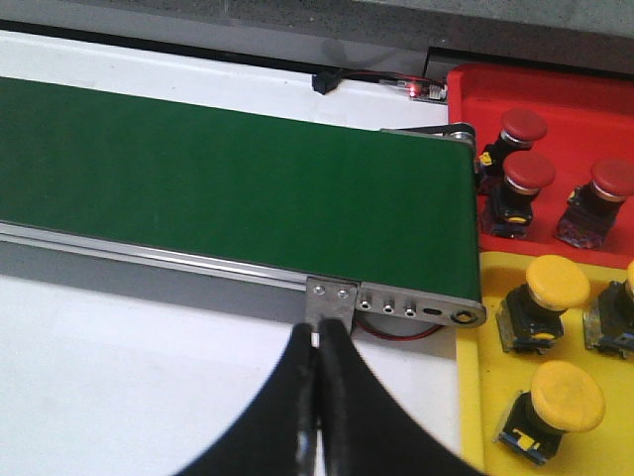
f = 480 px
**Question:** If the arm drove the camera straight at either of the red button located at (525, 124) or the yellow button located at (567, 397) at the same speed, which would leave more time to stop before impact?
**Answer:** The red button

**Question:** A gripper starting at the camera moves straight at a fixed speed. Which of the red button located at (525, 124) or the yellow button located at (567, 397) takes less time to reach?
**Answer:** The yellow button

**Question:** Which side edge of the image is the yellow button located at (567, 397) not close to, right or left?
**Answer:** Left

